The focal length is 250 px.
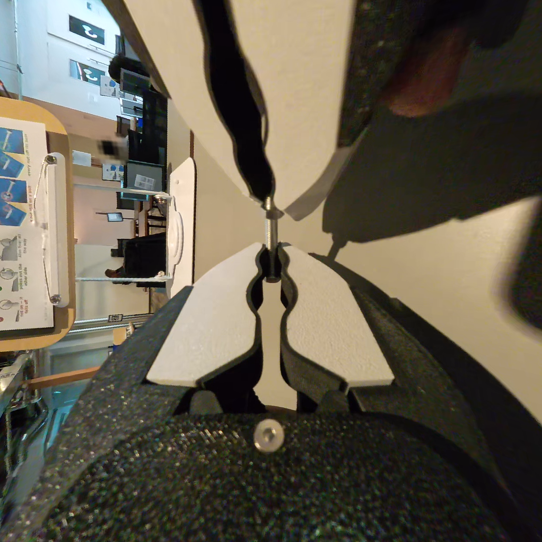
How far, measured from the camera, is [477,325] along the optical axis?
84mm

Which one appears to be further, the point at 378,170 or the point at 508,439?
the point at 378,170

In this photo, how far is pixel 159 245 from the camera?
2.646 metres

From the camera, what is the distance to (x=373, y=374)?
0.067 meters

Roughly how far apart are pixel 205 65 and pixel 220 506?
97 millimetres

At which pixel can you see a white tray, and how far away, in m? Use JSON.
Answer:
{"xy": [182, 227], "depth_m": 0.373}

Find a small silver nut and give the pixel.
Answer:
(269, 208)

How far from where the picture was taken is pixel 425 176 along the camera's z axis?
3.78 inches

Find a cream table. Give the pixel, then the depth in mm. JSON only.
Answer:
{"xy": [408, 279], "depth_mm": 102}

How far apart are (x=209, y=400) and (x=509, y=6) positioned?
0.471 feet

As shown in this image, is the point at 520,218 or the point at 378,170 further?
the point at 378,170

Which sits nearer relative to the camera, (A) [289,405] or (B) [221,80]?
(B) [221,80]

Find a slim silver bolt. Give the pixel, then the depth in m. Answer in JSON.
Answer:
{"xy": [271, 234], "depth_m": 0.113}

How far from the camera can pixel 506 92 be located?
76 mm

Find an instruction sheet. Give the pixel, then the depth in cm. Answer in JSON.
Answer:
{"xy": [11, 221], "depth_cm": 33.4}

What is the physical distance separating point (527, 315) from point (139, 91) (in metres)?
3.916

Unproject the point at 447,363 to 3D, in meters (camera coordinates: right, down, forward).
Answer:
(0.065, 0.034, 0.092)

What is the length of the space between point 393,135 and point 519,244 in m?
0.064

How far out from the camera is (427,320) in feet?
0.318

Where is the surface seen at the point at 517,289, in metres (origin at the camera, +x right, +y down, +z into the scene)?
(0.075, 0.005, 0.075)

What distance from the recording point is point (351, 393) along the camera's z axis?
0.063 m

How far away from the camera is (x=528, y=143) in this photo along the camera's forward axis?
72mm
